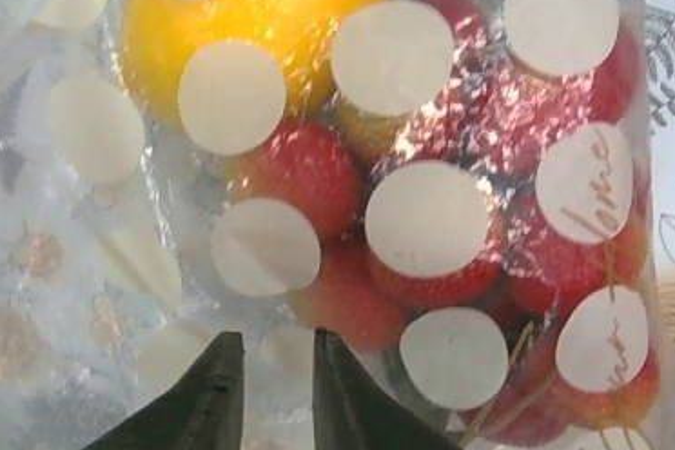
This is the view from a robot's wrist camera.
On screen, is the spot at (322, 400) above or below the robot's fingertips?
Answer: In the image, the spot at (322, 400) is below the robot's fingertips.
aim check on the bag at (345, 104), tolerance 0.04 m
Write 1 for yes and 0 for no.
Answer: 1
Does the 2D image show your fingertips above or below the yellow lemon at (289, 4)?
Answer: The fingertips appear below the yellow lemon at (289, 4) in the 2D image.
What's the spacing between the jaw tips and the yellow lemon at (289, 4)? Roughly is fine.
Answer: About 0.09 m from the yellow lemon at (289, 4).
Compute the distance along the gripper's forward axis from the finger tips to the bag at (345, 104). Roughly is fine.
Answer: 0.06 m in the pointing direction.
